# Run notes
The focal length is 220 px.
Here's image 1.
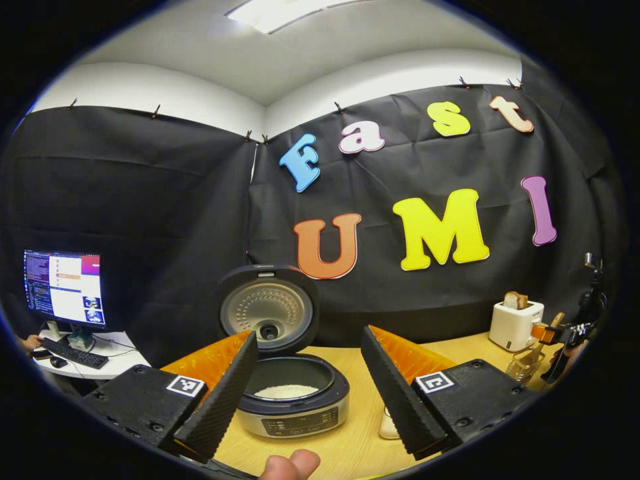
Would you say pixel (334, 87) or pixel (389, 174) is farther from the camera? pixel (334, 87)
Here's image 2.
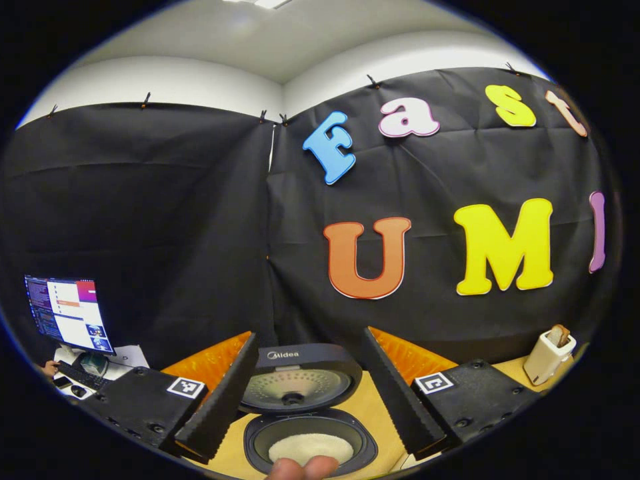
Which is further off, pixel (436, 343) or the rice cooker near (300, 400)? pixel (436, 343)
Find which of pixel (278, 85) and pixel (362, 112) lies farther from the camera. pixel (278, 85)
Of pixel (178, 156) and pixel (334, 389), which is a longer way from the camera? pixel (178, 156)
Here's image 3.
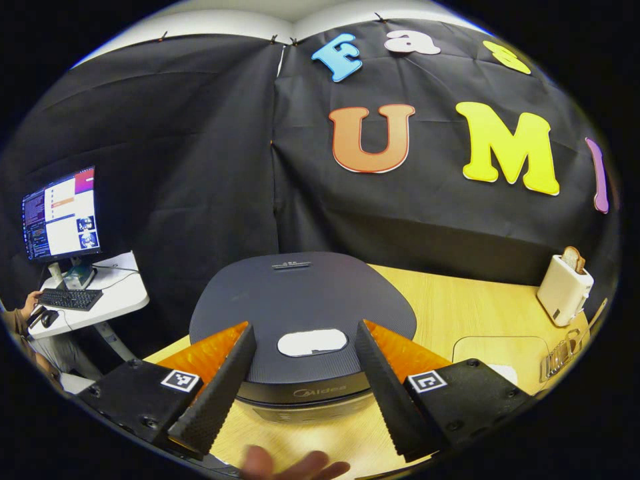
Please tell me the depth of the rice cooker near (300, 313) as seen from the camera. 163 mm
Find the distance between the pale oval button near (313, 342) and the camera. 134 mm
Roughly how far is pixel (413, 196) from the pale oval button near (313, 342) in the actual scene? 551 mm
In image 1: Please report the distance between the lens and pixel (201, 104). 1154 mm
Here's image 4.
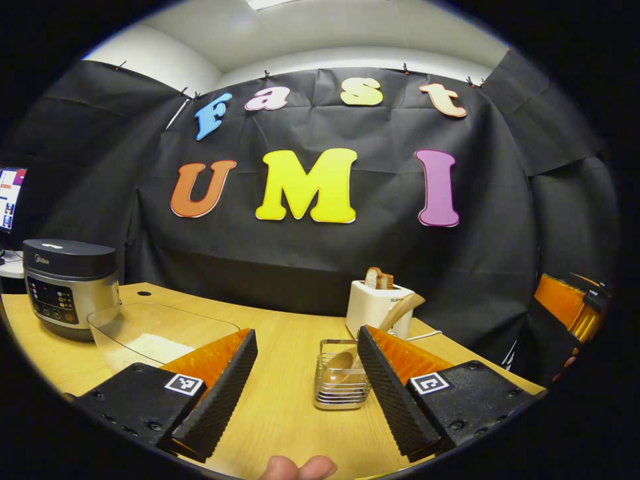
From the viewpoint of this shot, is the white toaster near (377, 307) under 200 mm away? no
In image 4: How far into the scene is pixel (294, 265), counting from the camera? 627 mm
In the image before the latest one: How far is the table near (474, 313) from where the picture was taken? 369 mm
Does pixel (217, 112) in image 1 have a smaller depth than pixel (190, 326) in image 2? no
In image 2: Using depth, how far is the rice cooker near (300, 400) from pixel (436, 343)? 456 mm
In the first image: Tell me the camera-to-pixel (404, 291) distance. 672 mm
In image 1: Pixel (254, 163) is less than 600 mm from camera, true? no
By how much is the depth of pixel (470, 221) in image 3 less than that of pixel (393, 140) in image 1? 272 mm
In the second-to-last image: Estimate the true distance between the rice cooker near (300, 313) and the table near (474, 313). 447 mm
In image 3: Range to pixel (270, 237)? 836 mm
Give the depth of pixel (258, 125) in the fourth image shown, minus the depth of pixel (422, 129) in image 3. 233 mm
